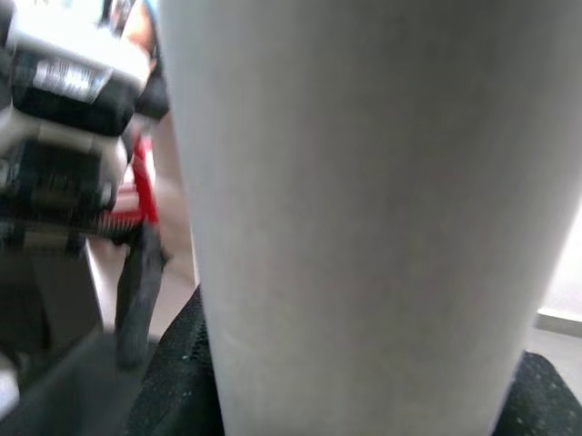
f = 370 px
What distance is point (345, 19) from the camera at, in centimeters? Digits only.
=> 3.7
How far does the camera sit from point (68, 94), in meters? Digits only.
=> 0.142
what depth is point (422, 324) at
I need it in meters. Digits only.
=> 0.050
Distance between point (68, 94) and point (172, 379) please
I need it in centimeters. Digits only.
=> 12.8
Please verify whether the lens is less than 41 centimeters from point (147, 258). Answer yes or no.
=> yes
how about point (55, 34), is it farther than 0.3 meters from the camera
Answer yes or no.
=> no
